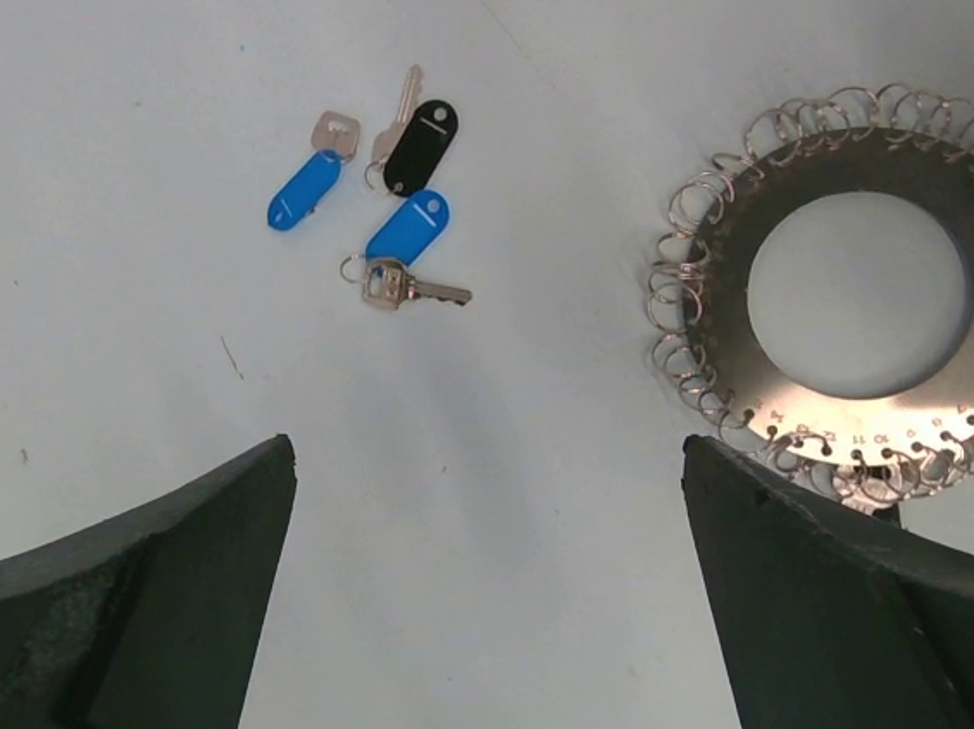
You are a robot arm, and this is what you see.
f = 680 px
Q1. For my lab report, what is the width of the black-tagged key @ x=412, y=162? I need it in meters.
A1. My estimate is 0.02 meters.

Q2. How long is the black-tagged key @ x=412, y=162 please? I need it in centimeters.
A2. That's around 5 centimeters.

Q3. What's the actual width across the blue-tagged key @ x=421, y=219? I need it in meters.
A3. I'd estimate 0.02 meters.

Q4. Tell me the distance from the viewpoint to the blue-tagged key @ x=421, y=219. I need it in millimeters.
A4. It's about 314 millimeters away.

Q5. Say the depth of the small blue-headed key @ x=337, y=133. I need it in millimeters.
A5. Estimated at 326 millimeters.

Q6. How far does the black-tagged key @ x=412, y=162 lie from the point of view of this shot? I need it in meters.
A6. 0.32 meters or so.

